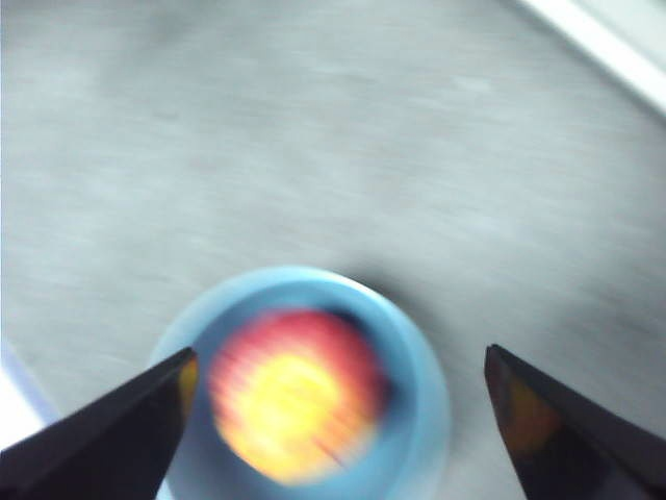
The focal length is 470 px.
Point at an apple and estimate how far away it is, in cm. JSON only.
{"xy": [297, 380], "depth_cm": 19.0}
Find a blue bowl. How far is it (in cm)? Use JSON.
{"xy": [401, 466], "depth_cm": 21.5}
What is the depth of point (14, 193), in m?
0.285
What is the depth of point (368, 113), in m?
0.289
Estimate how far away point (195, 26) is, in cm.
30.8
